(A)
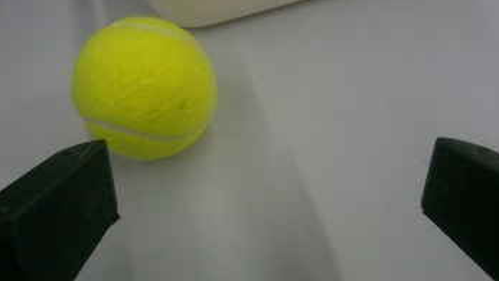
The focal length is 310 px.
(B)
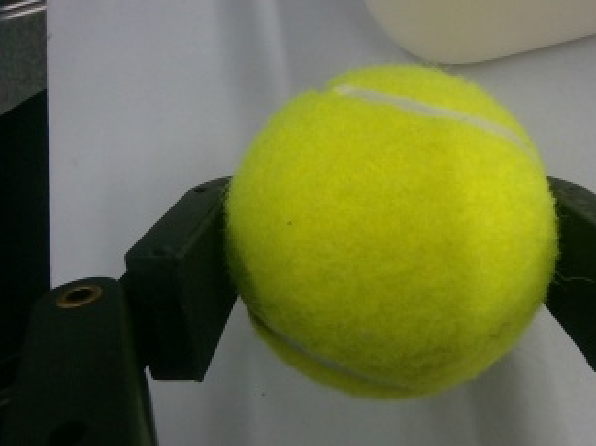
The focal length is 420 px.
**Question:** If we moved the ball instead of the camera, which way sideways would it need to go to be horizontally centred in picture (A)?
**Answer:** Right.

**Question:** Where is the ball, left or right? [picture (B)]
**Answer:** Right.

